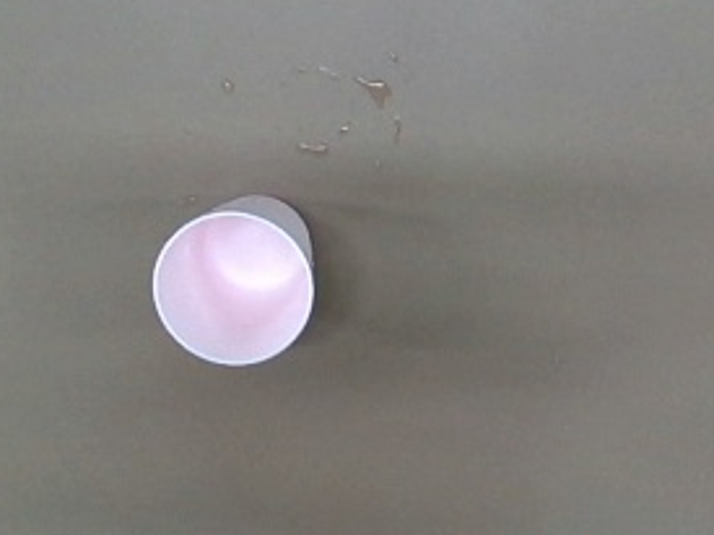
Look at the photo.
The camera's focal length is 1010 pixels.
range to the spot at pixel [504, 138] (cm) ... 54
depth of the spot at pixel [258, 312] (cm) ... 54
viewer distance to the spot at pixel [40, 286] (cm) ... 58
the spot at pixel [279, 209] camera distance (cm) ... 54
